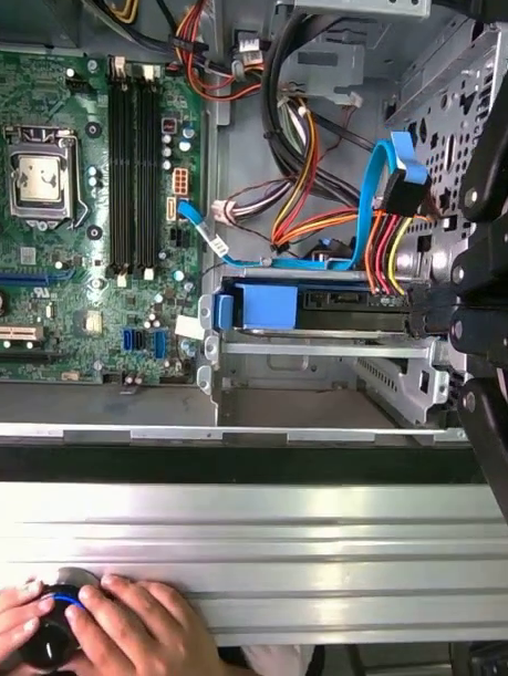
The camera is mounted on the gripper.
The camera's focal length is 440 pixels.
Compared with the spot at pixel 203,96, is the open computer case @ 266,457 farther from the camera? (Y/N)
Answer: N
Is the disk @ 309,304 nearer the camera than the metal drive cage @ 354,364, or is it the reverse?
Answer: The disk
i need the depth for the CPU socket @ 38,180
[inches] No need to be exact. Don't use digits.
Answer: Thirteen inches
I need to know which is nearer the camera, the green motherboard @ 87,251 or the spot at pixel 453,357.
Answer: The spot at pixel 453,357
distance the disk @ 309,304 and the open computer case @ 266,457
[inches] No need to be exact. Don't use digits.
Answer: Three inches
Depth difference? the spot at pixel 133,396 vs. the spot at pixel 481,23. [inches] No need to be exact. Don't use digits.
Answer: Four inches
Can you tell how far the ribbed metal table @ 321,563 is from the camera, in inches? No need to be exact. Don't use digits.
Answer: Seventeen inches
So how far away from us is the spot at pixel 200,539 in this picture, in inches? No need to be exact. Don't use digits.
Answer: Sixteen inches
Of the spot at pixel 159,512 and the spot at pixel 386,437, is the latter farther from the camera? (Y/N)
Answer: N
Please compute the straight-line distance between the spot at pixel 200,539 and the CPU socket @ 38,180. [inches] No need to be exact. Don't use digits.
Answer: Thirteen inches
